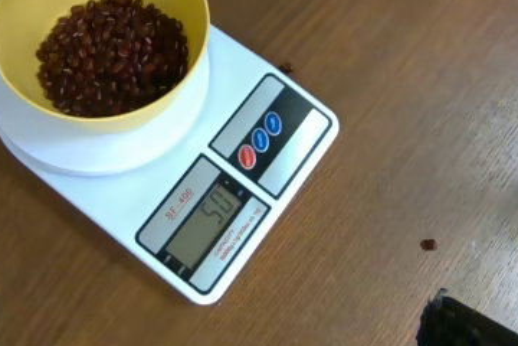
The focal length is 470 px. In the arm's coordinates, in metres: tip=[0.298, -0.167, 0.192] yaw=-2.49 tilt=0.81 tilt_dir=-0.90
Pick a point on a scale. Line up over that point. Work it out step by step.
Scale: pixel (180, 231)
Going straight down, the gripper lands at: (212, 321)
Offset right in the picture ~ -0.020 m
Offset up in the picture ~ 0.052 m
Picture right, in the arm's axes = (cos(yaw), sin(yaw)) = (cos(-2.49), sin(-2.49)) = (-0.795, -0.606)
Picture up, in the arm's axes = (-sin(yaw), cos(yaw)) = (0.606, -0.795)
Move = offset right * picture right + offset up * picture up = -0.020 * (-0.795, -0.606) + 0.052 * (0.606, -0.795) = (0.047, -0.029) m
Goal = tip + move = (0.298, -0.167) + (0.047, -0.029) = (0.345, -0.196) m
Length of the move = sqrt(0.047**2 + (-0.029)**2) = 0.055 m
Already lined up (within 0.02 m)? 0.055 >= 0.02, so no
